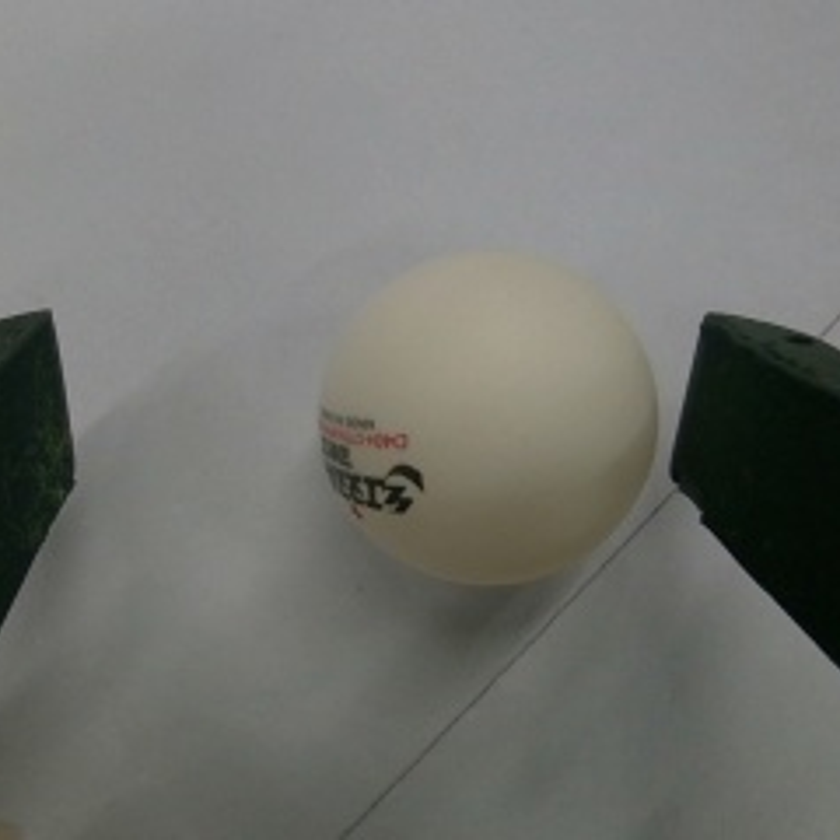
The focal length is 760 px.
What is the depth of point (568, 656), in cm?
10.3
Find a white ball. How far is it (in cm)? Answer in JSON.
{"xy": [488, 397], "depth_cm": 7.6}
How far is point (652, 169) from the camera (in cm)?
12.9
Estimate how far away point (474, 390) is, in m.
0.076
